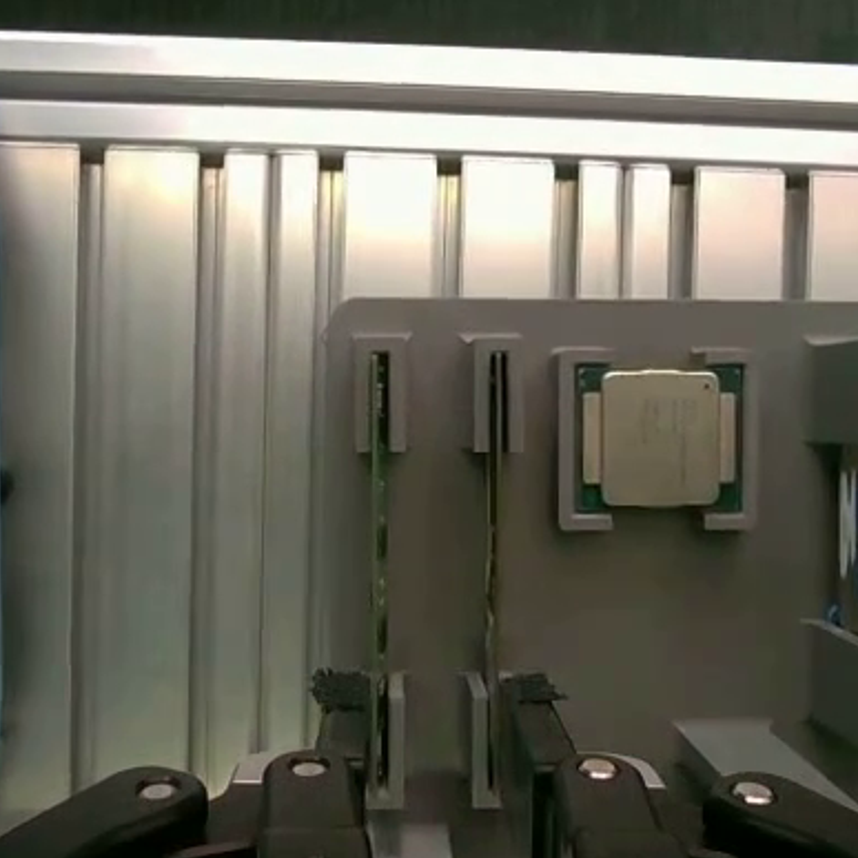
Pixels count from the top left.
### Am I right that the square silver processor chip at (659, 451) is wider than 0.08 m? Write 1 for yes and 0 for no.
0

